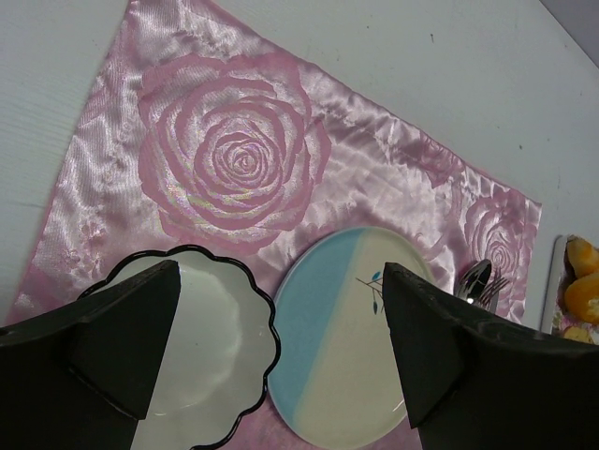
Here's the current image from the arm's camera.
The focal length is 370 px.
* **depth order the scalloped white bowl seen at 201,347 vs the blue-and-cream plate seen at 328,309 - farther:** The blue-and-cream plate.
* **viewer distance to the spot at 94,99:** 24 centimetres.
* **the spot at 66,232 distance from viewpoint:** 23 centimetres.
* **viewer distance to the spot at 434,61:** 41 centimetres.
